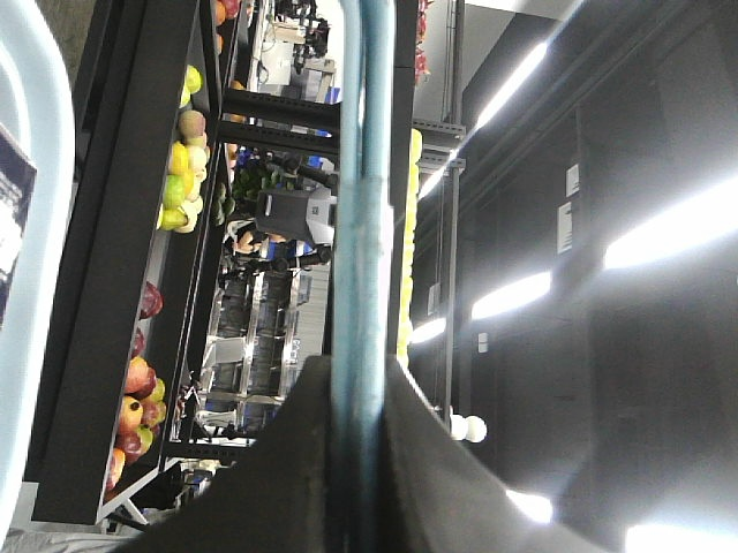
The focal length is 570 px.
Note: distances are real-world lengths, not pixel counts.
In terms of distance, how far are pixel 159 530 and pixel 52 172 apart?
0.715 feet

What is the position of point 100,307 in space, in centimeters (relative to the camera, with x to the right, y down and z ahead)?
(-45.2, 9.9, 102.1)

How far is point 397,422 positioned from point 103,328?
1.03 m

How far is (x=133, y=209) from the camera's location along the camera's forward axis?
3.549 ft

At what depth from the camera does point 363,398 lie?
0.303 feet

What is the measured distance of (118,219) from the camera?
3.513 ft

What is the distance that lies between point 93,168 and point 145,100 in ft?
0.58

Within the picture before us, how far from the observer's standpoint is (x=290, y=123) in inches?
81.05

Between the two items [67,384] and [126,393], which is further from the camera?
[126,393]

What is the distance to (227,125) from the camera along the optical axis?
195.3cm

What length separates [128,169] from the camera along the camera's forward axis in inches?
43.38

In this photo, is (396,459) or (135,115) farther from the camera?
(135,115)

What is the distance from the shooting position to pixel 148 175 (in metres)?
1.11

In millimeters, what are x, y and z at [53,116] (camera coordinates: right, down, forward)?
(-120, -53, 228)

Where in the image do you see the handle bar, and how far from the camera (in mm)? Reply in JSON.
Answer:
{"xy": [367, 173], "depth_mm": 94}

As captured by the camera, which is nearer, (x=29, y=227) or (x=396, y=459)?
(x=396, y=459)

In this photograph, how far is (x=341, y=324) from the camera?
95 millimetres

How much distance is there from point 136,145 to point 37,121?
0.94 meters
